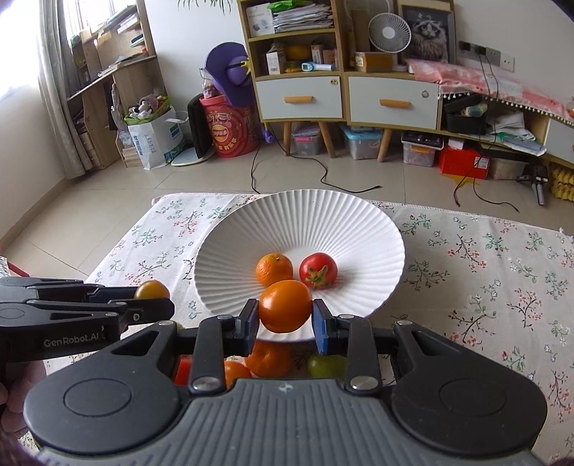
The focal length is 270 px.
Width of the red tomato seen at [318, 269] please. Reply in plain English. Measured across, the red tomato seen at [318, 269] comes to 0.035 meters.
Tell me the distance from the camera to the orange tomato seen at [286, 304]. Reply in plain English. The camera is separated from the orange tomato seen at [286, 304] by 0.136 meters.
